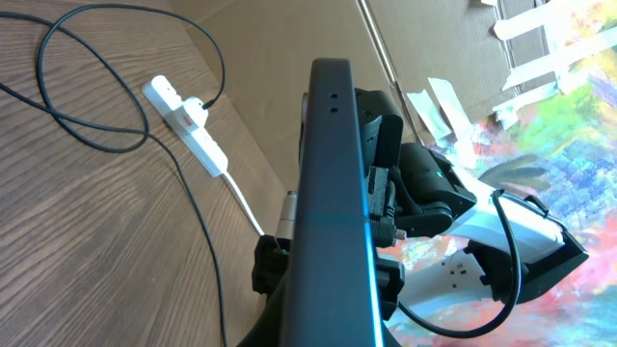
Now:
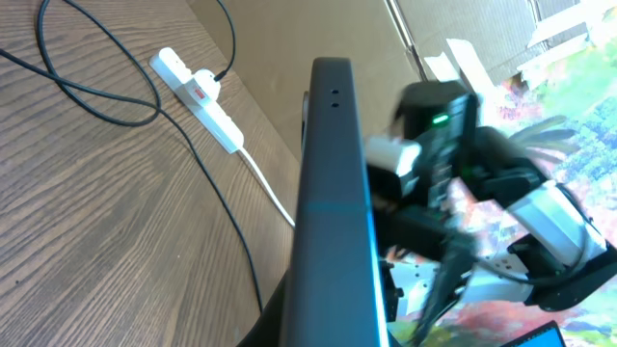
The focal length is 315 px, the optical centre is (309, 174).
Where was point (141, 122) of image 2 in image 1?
[128, 149]
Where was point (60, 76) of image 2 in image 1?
[54, 107]
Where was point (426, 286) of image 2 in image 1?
hidden
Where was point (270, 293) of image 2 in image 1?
[241, 316]
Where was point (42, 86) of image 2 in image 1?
[37, 117]
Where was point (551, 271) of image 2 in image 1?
moved
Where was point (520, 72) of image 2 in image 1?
[495, 113]
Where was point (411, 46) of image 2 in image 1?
[394, 82]
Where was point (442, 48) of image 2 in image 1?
[423, 86]
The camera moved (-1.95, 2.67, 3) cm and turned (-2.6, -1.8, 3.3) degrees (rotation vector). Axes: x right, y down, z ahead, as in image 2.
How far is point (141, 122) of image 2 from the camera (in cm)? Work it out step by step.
In image 1: (128, 149)
Lens distortion: small
With the camera's turn undone = (128, 149) rotated by (2.6, 1.8, -3.3) degrees = (139, 145)
Shift in y = 145 - 122 = 23 px
Pixels from centre = 145 - 174 = -29 px
Depth = (focal length * move down - pixels from centre * move ahead) / shift = (315 * 2.67 - (-29) * 3) / 23 = (841.05 - (-87)) / 23 = 928.05 / 23 = 40.4 cm
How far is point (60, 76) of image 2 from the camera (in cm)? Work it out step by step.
In image 1: (54, 107)
Lens distortion: small
With the camera's turn undone = (54, 107) rotated by (2.6, 1.8, -3.3) degrees = (64, 108)
Shift in y = 108 - 76 = 32 px
Pixels from centre = 108 - 174 = -66 px
Depth = (focal length * move down - pixels from centre * move ahead) / shift = (315 * 2.67 - (-66) * 3) / 32 = (841.05 - (-198)) / 32 = 1039.05 / 32 = 32.5 cm
